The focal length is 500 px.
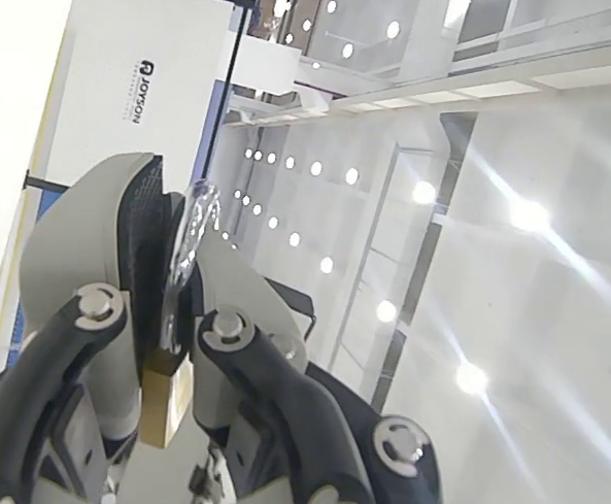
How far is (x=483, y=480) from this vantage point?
20.518ft

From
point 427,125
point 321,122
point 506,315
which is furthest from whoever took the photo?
point 321,122

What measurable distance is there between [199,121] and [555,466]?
5.075m

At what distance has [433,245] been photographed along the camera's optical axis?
23.165ft

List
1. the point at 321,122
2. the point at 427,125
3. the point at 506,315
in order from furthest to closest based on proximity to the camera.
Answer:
the point at 321,122 > the point at 427,125 > the point at 506,315

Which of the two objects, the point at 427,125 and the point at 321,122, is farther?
the point at 321,122

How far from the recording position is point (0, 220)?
524 mm

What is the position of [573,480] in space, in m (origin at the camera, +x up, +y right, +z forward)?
(-2.211, 2.556, 5.629)

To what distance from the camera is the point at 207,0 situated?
2.815 metres

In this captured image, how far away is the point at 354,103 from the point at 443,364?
372.5 cm

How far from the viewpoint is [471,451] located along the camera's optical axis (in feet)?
20.950

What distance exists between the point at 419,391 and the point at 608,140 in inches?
139.36

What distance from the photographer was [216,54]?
291.5cm

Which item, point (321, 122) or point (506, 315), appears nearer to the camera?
point (506, 315)

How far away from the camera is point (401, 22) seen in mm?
7075

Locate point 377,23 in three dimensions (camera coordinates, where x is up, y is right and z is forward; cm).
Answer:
(333.5, 107.1, 736.7)

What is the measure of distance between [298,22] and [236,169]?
2718mm

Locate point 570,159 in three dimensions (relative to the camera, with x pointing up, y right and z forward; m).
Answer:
(0.987, 2.727, 5.833)

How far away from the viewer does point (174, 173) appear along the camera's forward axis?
3030 millimetres

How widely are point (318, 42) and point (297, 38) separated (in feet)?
1.465

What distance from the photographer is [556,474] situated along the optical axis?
573.0 centimetres

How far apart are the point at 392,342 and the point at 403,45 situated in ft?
13.535
